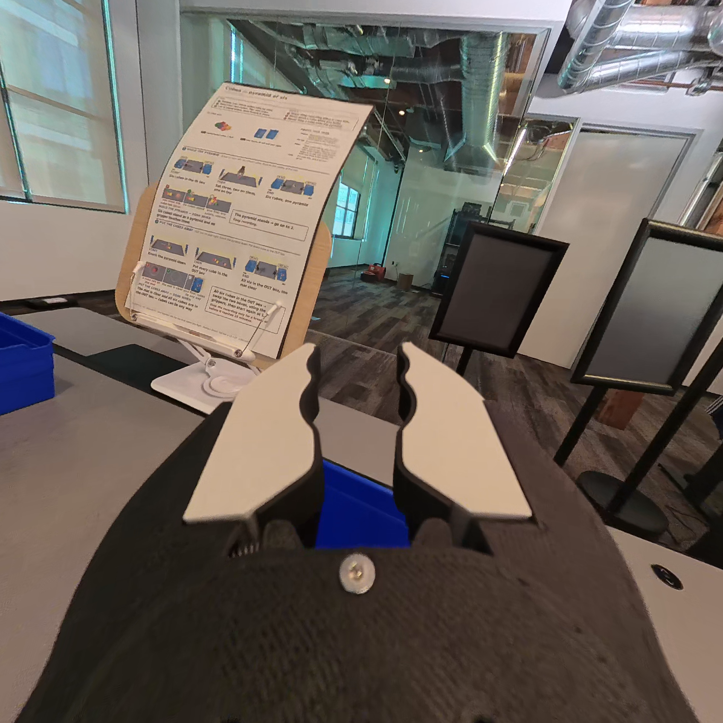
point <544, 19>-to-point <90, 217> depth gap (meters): 0.77
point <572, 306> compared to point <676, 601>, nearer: point <676, 601>
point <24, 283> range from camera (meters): 2.35
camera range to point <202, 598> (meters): 0.05
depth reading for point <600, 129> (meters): 2.93
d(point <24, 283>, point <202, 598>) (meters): 3.52
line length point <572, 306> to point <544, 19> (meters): 2.54
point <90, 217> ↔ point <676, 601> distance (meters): 3.88
